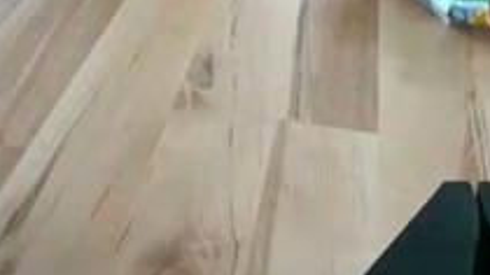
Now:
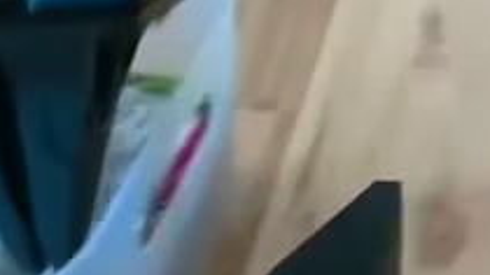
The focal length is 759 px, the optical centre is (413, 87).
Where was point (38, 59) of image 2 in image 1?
out of view
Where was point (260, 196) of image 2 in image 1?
out of view
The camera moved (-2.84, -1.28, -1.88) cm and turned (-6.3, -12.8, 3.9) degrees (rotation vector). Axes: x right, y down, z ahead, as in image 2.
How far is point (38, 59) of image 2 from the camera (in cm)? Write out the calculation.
In image 1: out of view, so can't triangulate
Depth ~ 15.9 cm
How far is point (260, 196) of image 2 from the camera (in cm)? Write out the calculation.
In image 1: out of view, so can't triangulate
Depth ~ 28.5 cm
